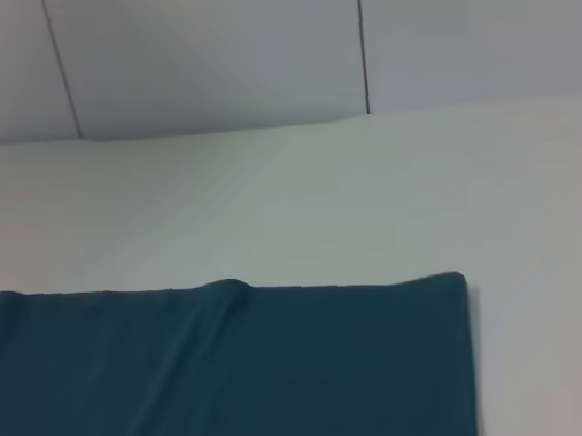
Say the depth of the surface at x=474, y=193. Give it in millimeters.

roughly 622 mm

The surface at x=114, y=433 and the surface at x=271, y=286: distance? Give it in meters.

roughly 0.170 m

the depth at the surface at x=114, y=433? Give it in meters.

roughly 0.386 m

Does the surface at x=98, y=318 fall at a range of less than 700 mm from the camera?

yep

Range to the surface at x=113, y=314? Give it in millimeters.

roughly 507 mm

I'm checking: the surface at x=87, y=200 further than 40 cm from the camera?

yep

